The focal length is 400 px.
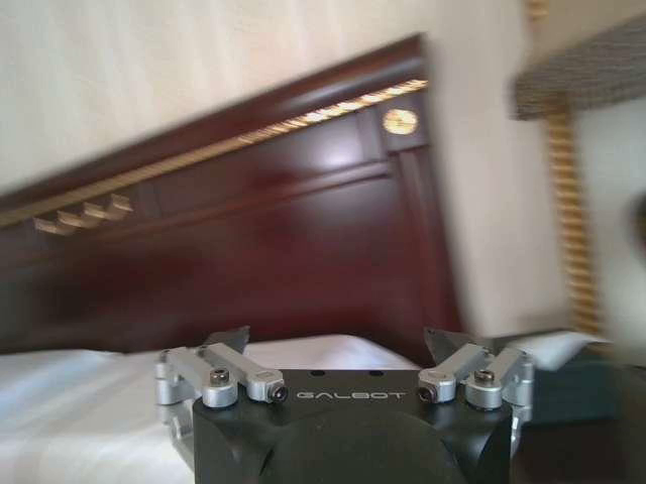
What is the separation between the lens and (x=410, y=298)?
838 millimetres

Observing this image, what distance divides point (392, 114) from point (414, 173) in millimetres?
122

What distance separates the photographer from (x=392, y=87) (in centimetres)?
74.0

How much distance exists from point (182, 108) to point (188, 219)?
1.123ft

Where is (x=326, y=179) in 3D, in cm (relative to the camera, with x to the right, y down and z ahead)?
(1.7, -13.8, 83.6)

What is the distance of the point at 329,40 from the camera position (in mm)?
936

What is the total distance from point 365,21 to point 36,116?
1.087 metres

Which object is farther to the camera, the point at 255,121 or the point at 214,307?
the point at 214,307

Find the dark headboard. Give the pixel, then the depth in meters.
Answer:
(252, 233), 0.922 meters

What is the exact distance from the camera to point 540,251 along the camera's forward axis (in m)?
0.891

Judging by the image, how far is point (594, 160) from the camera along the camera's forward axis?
843 mm

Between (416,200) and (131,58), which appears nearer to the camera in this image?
(416,200)

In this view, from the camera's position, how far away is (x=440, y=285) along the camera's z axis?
824 millimetres

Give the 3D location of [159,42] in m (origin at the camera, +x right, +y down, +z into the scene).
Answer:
(-0.436, -0.559, 1.079)

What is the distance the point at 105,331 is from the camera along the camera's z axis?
3.693 feet

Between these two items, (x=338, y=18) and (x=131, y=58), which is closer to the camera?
(x=338, y=18)

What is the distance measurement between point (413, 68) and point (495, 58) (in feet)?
0.847

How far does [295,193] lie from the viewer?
0.868 m
